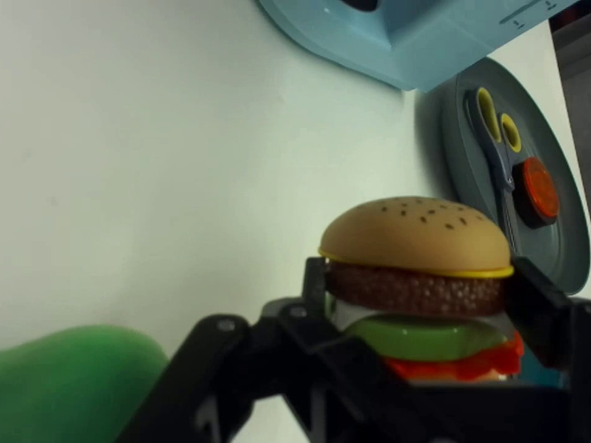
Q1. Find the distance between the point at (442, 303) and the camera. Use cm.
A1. 12.5 cm

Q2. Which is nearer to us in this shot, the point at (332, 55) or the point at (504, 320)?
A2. the point at (504, 320)

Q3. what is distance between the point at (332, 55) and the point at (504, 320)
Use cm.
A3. 23.4 cm

